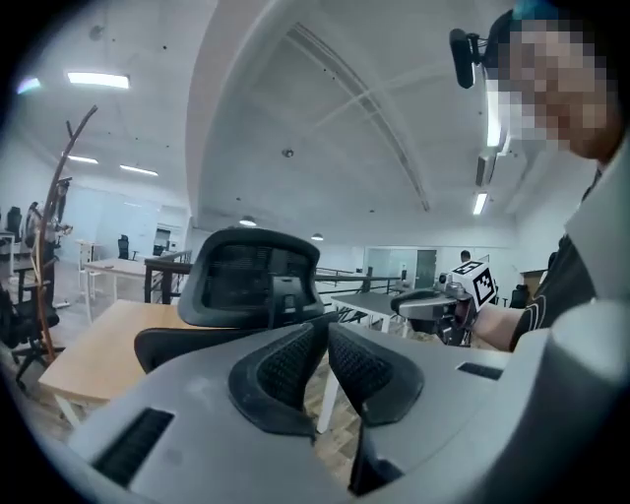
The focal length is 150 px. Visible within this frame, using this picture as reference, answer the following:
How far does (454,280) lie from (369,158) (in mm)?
3242

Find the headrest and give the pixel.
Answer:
(251, 277)

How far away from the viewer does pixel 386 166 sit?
2.794 meters

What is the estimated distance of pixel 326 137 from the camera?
7.531 feet

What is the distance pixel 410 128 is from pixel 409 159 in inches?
30.74

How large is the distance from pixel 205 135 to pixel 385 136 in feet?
8.155

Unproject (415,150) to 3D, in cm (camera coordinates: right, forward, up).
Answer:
(179.3, 208.1, 184.3)

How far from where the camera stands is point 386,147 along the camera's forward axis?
228.2cm

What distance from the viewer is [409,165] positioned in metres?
2.503

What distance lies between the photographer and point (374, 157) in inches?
103.21

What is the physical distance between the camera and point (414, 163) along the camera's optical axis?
2430 mm

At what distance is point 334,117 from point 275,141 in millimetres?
1205

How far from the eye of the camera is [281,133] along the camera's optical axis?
2.243m

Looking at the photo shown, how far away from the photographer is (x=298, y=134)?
2.265 m

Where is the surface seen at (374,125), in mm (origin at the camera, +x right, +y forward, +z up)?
(880, 1774, 1927)
